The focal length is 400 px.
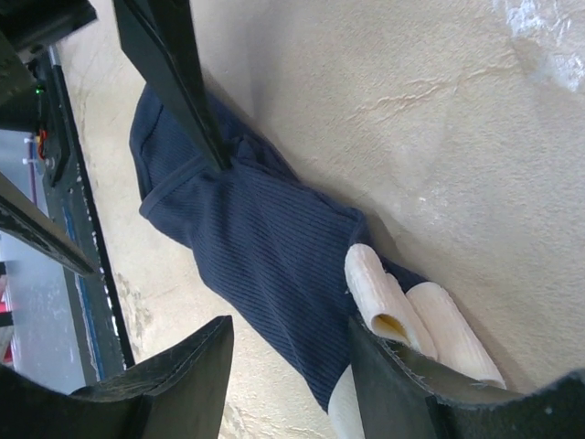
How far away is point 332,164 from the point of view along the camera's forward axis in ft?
0.55

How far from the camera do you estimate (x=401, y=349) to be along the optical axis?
0.329 ft

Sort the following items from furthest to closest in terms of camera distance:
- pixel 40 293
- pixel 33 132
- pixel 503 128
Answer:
pixel 40 293
pixel 33 132
pixel 503 128

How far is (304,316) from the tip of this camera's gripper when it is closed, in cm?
1.6

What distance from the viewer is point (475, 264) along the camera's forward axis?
126 mm

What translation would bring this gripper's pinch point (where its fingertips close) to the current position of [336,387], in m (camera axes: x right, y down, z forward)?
(0.018, 0.025, 0.002)

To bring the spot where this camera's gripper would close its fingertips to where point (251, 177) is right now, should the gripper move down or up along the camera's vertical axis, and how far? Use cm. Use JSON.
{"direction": "up", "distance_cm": 5.7}

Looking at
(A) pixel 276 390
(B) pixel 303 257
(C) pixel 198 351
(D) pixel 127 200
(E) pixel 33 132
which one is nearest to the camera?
(C) pixel 198 351

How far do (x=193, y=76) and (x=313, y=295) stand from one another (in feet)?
0.33

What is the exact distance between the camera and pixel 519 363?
11.7cm

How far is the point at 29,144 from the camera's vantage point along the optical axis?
0.57m

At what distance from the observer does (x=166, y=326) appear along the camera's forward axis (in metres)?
0.29

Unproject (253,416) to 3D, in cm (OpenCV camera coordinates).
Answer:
(-2.2, 10.9, 21.7)

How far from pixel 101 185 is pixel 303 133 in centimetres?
27.9

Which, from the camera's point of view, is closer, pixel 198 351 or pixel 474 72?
pixel 198 351

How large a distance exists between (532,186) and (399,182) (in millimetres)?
44

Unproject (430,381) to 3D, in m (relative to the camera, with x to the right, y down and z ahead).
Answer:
(0.027, 0.032, 0.077)

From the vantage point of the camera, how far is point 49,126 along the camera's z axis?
0.47 meters

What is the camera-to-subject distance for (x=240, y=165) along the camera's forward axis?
7.48 inches

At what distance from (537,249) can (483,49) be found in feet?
0.21

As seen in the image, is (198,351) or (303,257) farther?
(303,257)

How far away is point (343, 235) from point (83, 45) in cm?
39.8

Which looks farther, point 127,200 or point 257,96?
point 127,200

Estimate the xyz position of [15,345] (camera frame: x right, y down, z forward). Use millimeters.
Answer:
(-537, 243, 759)

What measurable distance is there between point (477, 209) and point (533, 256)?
2.1cm

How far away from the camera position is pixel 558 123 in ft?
0.35

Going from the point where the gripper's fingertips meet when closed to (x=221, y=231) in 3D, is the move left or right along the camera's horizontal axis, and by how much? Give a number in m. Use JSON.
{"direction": "left", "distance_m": 0.033}
